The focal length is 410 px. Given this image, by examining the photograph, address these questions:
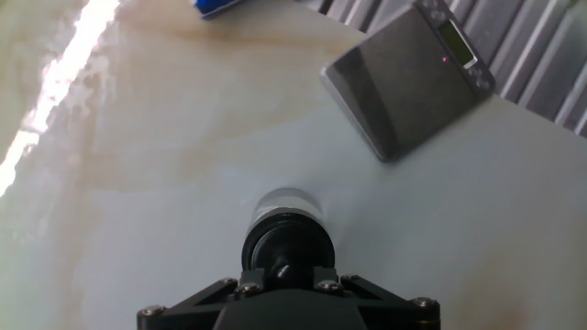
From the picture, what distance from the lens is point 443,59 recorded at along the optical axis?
37.1cm

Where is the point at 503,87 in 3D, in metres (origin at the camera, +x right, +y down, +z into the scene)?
(0.192, -0.069, 0.387)

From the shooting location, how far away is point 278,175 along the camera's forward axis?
1.278 ft

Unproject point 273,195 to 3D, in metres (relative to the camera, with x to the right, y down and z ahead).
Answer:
(-0.020, 0.030, 0.364)

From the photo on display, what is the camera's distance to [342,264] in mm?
398

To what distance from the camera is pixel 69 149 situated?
0.39 meters

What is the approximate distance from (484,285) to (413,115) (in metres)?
0.18

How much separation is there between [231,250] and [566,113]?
13.43 inches

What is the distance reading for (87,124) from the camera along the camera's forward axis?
1.257 feet

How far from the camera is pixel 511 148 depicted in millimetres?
391

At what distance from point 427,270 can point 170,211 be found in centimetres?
25.2

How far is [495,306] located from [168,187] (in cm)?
33.4

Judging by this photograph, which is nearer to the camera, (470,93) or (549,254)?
(470,93)

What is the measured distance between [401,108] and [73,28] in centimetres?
30.4

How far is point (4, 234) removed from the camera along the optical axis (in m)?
0.39

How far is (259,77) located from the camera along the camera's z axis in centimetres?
38.2

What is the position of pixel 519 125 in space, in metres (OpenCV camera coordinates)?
(0.209, -0.034, 0.389)

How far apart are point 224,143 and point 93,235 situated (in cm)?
15.1

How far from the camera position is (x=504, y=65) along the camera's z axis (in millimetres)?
386
